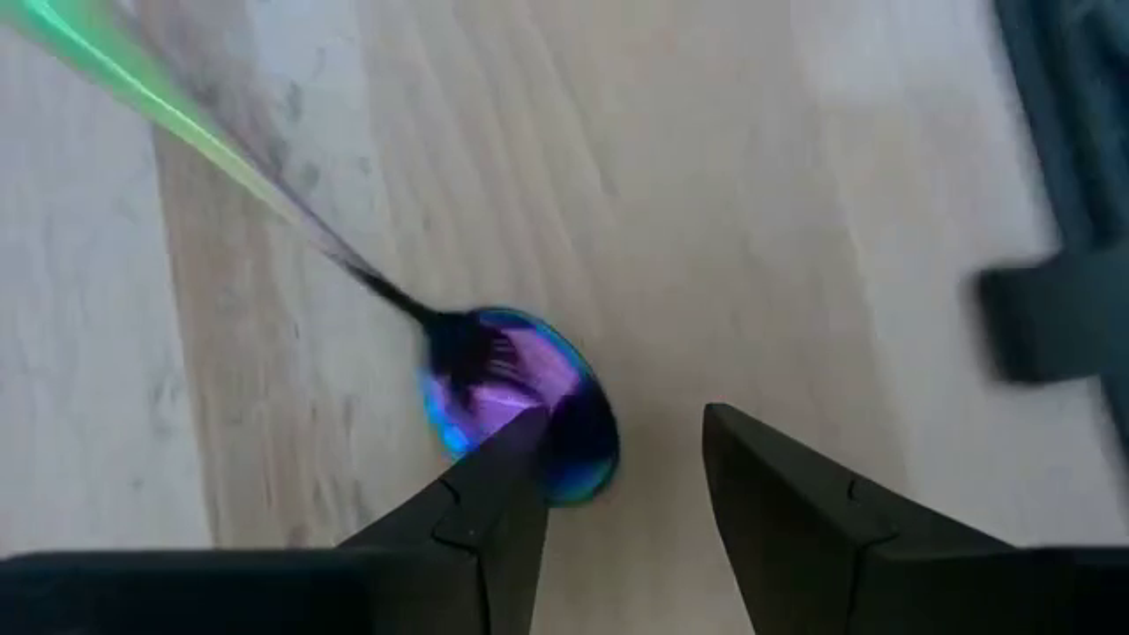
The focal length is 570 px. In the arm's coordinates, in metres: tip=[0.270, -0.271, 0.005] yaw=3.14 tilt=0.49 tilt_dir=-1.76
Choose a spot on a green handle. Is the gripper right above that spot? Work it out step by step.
Green handle: pixel (163, 101)
Where the gripper would land: (618, 422)
Error right in the image ≈ -0.097 m
Error up in the image ≈ 0.069 m
Image right, in the arm's axes = (cos(yaw), sin(yaw)) = (cos(3.14), sin(3.14)) = (-1.000, 0.002)
Image up, in the arm's axes = (-sin(yaw), cos(yaw)) = (-0.002, -1.000)
Move = error right × image right + error up × image up = -0.097 × (-1.000, 0.002) + 0.069 × (-0.002, -1.000) = (0.097, -0.069) m
New position = tip + move = (0.270, -0.271) + (0.097, -0.069) = (0.367, -0.340) m
Distance to move = √(0.097² + (-0.069)²) = 0.119 m
Lined up (within 0.02 m)? 0.119 ≥ 0.02, so no
